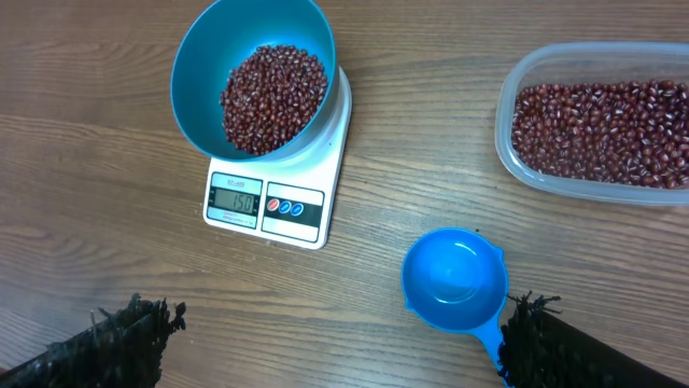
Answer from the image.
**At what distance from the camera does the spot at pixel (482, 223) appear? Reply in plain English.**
34 centimetres.

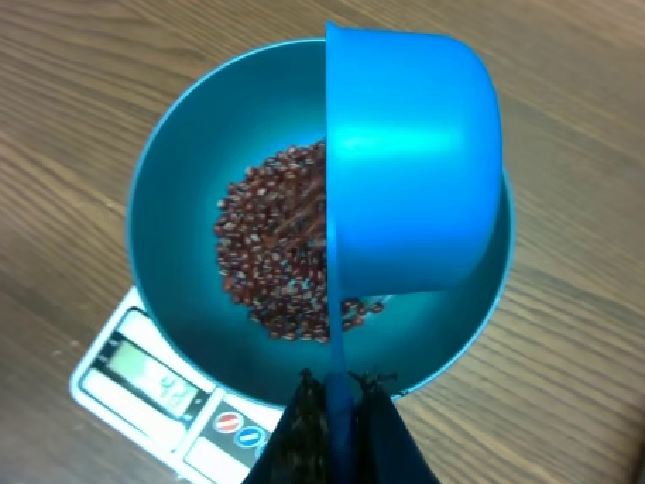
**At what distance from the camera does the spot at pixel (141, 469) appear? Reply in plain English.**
27 centimetres.

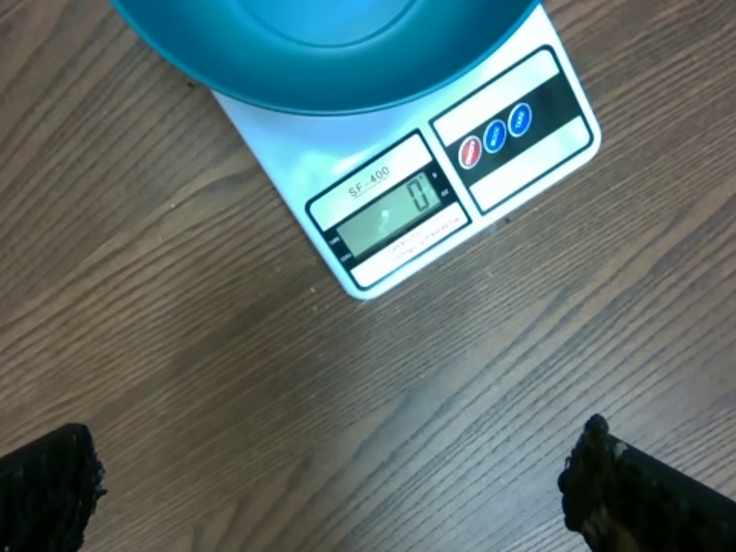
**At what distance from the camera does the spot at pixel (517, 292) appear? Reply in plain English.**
29 centimetres.

